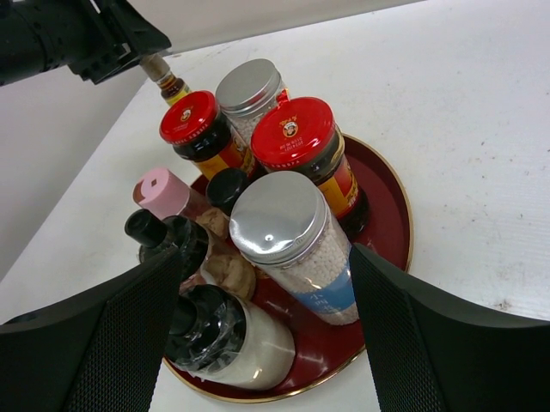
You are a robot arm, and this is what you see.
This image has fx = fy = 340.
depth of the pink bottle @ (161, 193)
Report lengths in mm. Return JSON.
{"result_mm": 327}
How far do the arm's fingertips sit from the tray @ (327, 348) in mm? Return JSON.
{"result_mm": 177}
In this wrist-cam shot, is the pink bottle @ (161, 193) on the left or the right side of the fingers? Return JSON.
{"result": "left"}
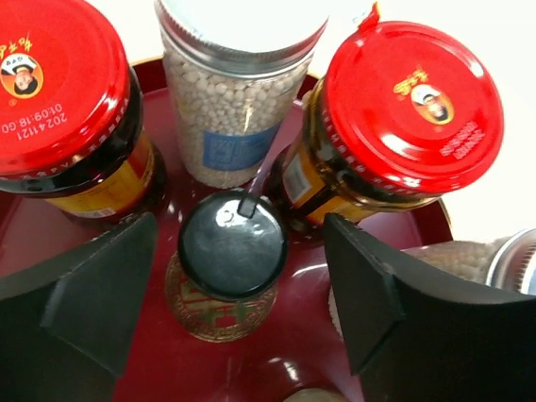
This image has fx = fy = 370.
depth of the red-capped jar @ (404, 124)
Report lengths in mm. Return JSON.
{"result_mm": 119}
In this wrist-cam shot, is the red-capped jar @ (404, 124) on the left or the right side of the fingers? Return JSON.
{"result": "right"}
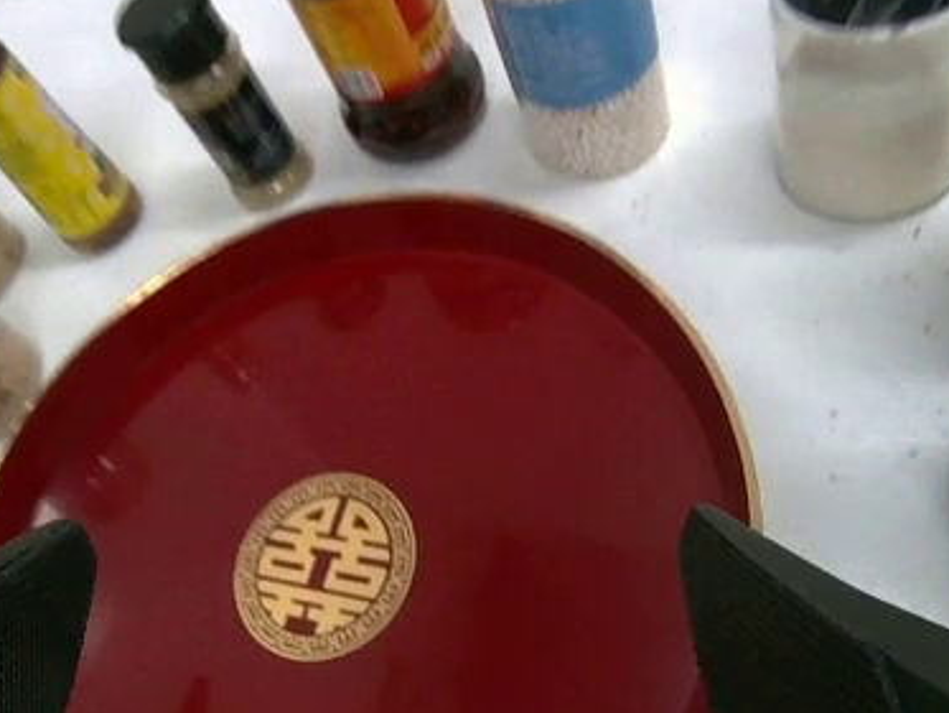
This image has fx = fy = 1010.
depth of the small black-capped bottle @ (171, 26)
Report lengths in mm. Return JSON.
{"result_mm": 384}
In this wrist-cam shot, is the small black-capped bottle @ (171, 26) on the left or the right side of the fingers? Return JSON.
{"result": "left"}
